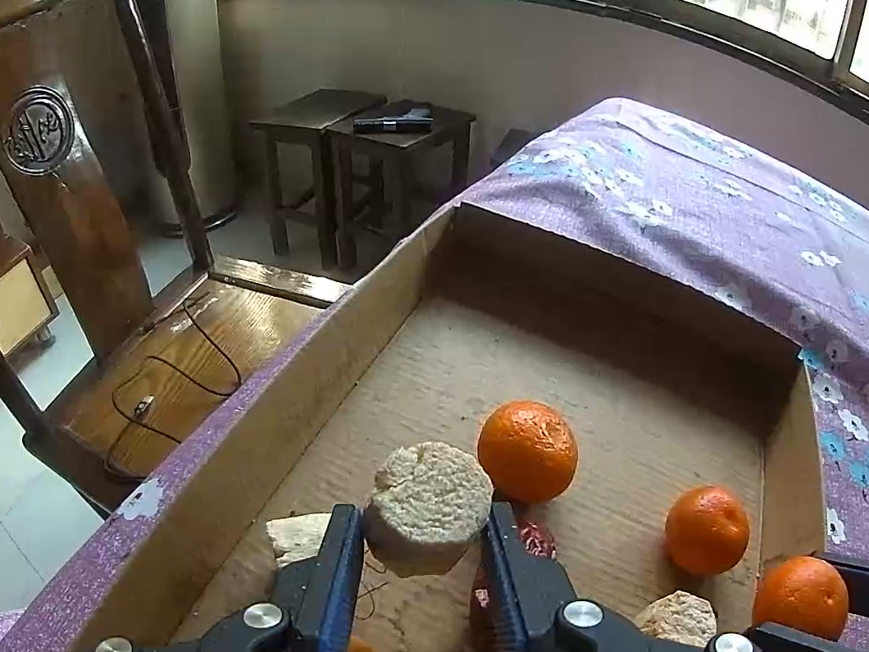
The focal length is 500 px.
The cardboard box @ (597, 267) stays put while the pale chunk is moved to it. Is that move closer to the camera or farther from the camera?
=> farther
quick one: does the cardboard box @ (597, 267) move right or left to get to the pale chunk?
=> left
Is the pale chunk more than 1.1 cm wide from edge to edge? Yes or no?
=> yes
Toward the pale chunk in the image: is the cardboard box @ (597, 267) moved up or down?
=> down
